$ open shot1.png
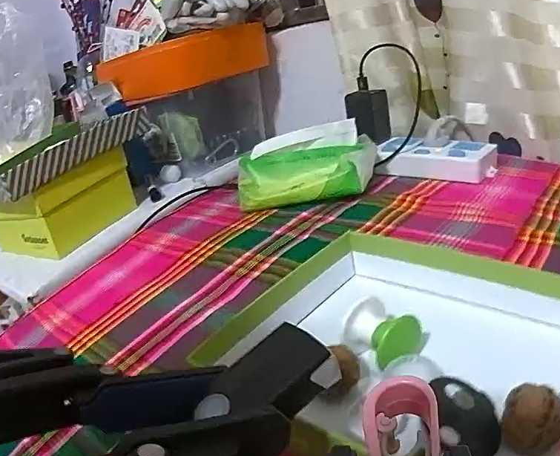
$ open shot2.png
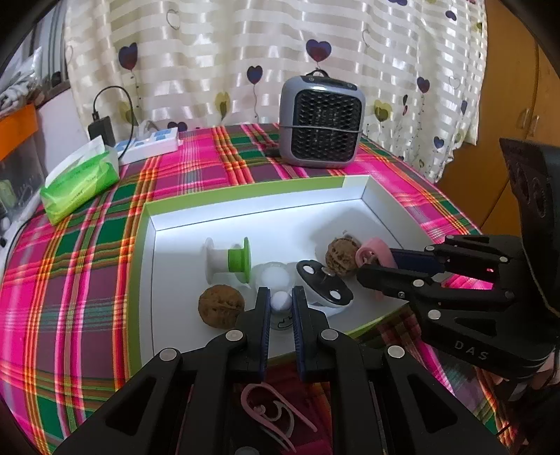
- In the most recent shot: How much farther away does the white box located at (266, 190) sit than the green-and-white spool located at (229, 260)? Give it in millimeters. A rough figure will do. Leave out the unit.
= 55
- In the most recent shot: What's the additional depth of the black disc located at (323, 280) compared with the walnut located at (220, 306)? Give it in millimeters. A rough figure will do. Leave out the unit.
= 20
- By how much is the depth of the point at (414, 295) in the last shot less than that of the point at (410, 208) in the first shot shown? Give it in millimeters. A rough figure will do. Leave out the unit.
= 313
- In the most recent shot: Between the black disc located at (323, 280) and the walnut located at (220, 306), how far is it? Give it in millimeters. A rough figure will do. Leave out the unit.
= 69
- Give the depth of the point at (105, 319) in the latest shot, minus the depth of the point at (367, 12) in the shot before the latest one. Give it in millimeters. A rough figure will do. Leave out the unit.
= -450
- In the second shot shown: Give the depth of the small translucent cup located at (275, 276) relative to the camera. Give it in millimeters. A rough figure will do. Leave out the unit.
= 142
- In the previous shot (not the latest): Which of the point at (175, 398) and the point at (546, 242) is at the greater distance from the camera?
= point at (546, 242)
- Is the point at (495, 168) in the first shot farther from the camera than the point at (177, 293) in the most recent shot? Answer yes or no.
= yes
